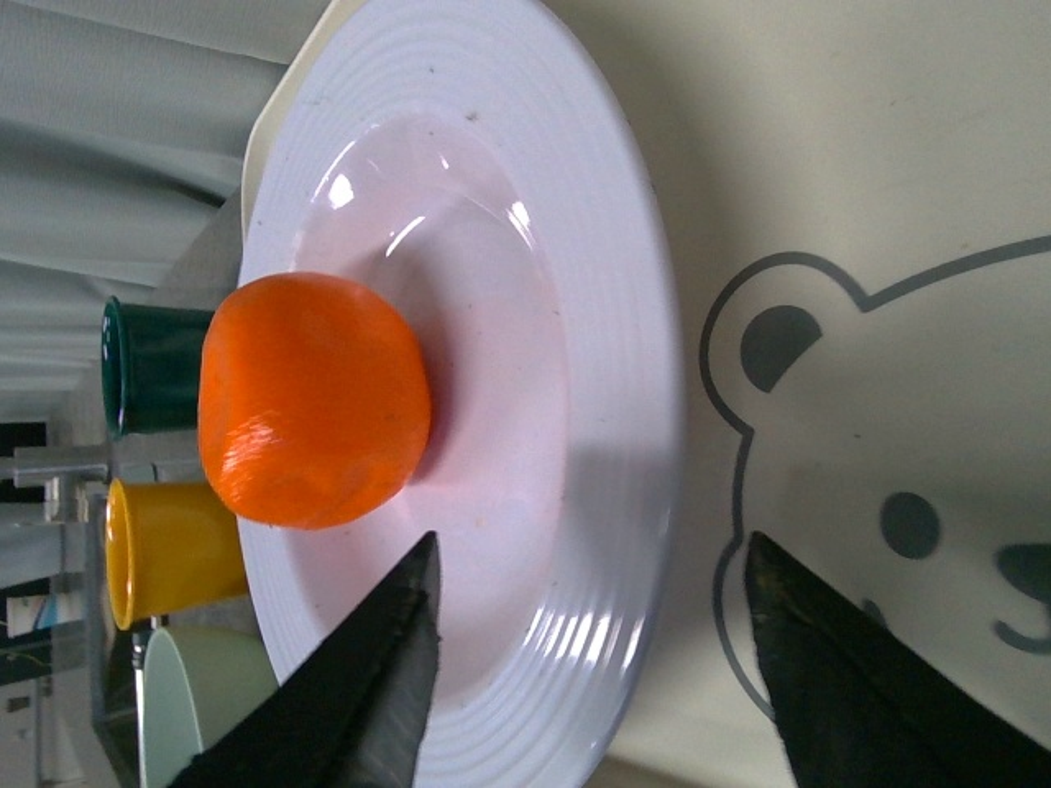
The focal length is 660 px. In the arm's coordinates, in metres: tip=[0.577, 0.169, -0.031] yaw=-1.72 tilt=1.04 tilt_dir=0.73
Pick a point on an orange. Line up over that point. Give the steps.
Orange: at (316, 394)
Spot straight below the gripper: (637, 541)
Error right in the picture ≈ -0.084 m
Error up in the picture ≈ 0.027 m
Picture right, in the arm's axes = (cos(yaw), sin(yaw)) = (cos(-1.72), sin(-1.72)) = (-0.149, -0.989)
Picture up, in the arm's axes = (-sin(yaw), cos(yaw)) = (0.989, -0.149)
Move = error right · picture right + error up · picture up = -0.084 · (-0.149, -0.989) + 0.027 · (0.989, -0.149) = (0.039, 0.079) m
Goal = tip + move = (0.577, 0.169) + (0.039, 0.079) = (0.616, 0.248) m
Length of the move = √(0.039² + 0.079²) = 0.088 m
Lined up to begin with (within 0.02 m)? 0.088 ≥ 0.02, so no
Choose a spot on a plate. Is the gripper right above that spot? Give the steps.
Plate: at (454, 168)
Spot straight below the gripper: (637, 541)
Error right in the picture ≈ -0.075 m
Error up in the picture ≈ 0.090 m
Picture right, in the arm's axes = (cos(yaw), sin(yaw)) = (cos(-1.72), sin(-1.72)) = (-0.149, -0.989)
Picture up, in the arm's axes = (-sin(yaw), cos(yaw)) = (0.989, -0.149)
Move = error right · picture right + error up · picture up = -0.075 · (-0.149, -0.989) + 0.090 · (0.989, -0.149) = (0.100, 0.061) m
Goal = tip + move = (0.577, 0.169) + (0.100, 0.061) = (0.677, 0.230) m
Length of the move = √(0.100² + 0.061²) = 0.117 m
Lined up (within 0.02 m)? 0.117 ≥ 0.02, so no
